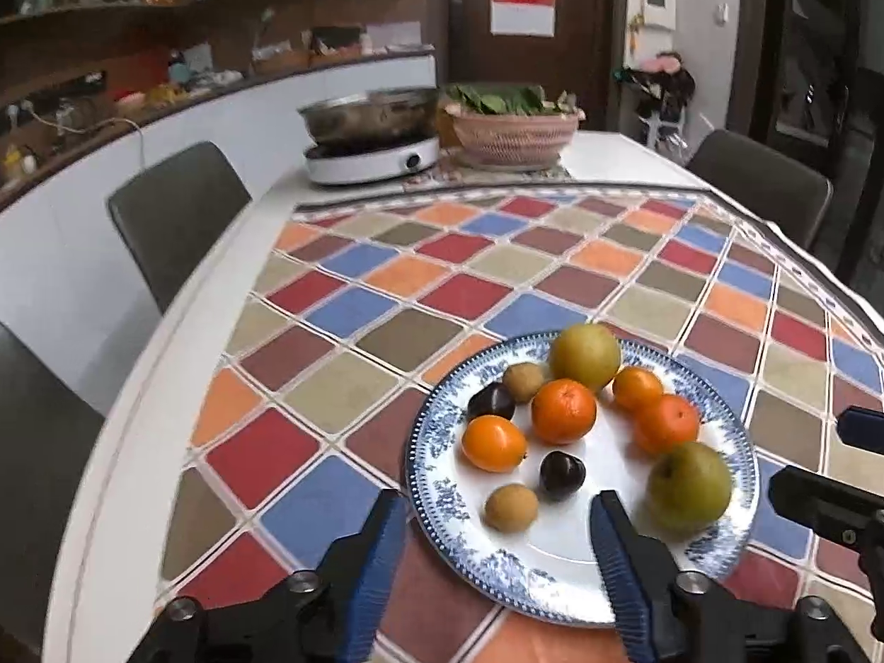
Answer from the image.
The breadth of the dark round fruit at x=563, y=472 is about 2.5cm.
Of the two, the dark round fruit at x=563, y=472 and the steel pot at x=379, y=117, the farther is the steel pot.
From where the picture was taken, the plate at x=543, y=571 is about 20.1cm away.
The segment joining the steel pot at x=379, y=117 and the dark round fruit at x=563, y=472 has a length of 61.6cm.
